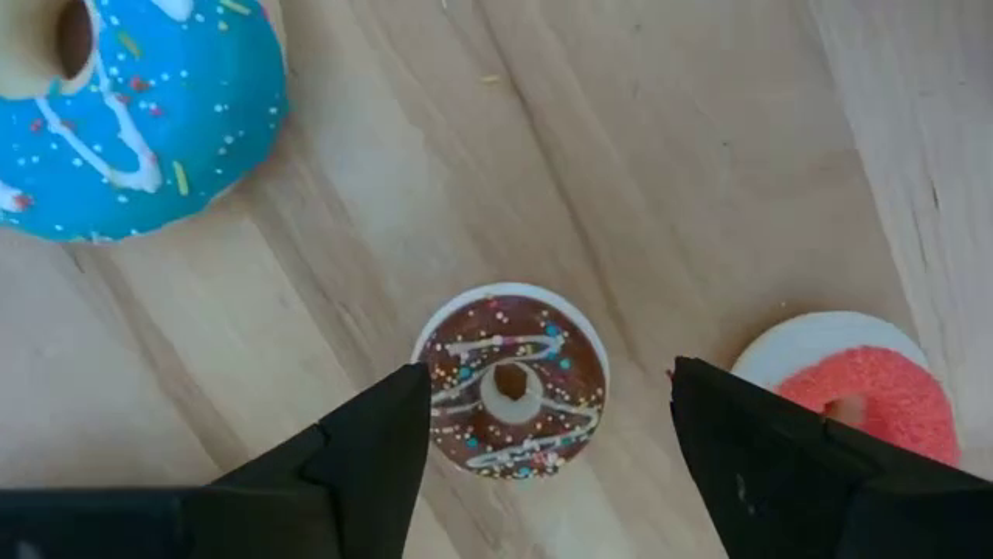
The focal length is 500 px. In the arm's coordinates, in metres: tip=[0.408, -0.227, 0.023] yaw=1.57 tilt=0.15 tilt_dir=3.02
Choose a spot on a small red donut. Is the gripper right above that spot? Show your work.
Small red donut: pixel (861, 390)
Going straight down, the gripper lands at: (544, 364)
Error right in the picture ≈ 0.072 m
Error up in the picture ≈ -0.006 m
Picture right, in the arm's axes = (cos(yaw), sin(yaw)) = (cos(1.57), sin(1.57)) = (0.001, 1.000)
Picture up, in the arm's axes = (-sin(yaw), cos(yaw)) = (-1.000, 0.001)
Move = error right * picture right + error up * picture up = 0.072 * (0.001, 1.000) + (-0.006) * (-1.000, 0.001) = (0.006, 0.072) m
Target = tip + move = (0.408, -0.227) + (0.006, 0.072) = (0.414, -0.155) m
Distance to move = sqrt(0.006^2 + 0.072^2) = 0.072 m
Lined up (within 0.02 m)? 0.072 >= 0.02, so no
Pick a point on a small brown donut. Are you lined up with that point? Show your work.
Small brown donut: pixel (512, 381)
Going straight down, the gripper lands at: (544, 364)
Error right in the picture ≈ -0.007 m
Error up in the picture ≈ -0.006 m
Picture right, in the arm's axes = (cos(yaw), sin(yaw)) = (cos(1.57), sin(1.57)) = (0.001, 1.000)
Picture up, in the arm's axes = (-sin(yaw), cos(yaw)) = (-1.000, 0.001)
Move = error right * picture right + error up * picture up = -0.007 * (0.001, 1.000) + (-0.006) * (-1.000, 0.001) = (0.006, -0.007) m
Target = tip + move = (0.408, -0.227) + (0.006, -0.007) = (0.414, -0.234) m
Distance to move = sqrt(0.006^2 + (-0.007)^2) = 0.009 m
Lined up (within 0.02 m)? 0.009 < 0.02, so yes
